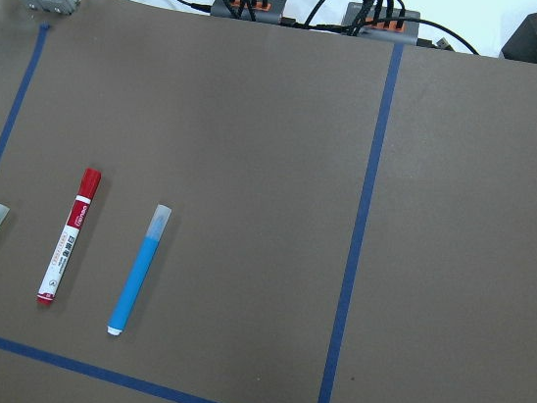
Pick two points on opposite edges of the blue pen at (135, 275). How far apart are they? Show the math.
True span ≈ 13.4 cm
Endpoints: (112, 334), (164, 205)
Span in pixels = √((164 − 112)² + (334 − 205)²) = 139 px
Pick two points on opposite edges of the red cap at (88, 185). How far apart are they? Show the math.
True span ≈ 2.9 cm
Endpoints: (85, 196), (94, 170)
Span in pixels = √((94 − 85)² + (196 − 170)²) = 28 px
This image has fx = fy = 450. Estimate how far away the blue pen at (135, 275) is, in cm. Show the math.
Depth = focal length × true span ÷ span in pixels = 450 × 13.4 ÷ 139 = 43.4 cm
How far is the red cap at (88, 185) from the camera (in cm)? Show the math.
Depth = focal length × true span ÷ span in pixels = 450 × 2.9 ÷ 28 = 46.6 cm
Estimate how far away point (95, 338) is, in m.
0.443
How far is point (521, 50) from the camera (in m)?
0.533
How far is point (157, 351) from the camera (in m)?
0.433
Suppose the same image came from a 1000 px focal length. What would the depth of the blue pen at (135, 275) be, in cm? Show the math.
Depth = focal length × true span ÷ span in pixels = 1000 × 13.4 ÷ 139 = 96.4 cm
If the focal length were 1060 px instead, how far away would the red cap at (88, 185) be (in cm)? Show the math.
Depth = focal length × true span ÷ span in pixels = 1060 × 2.9 ÷ 28 = 109.8 cm
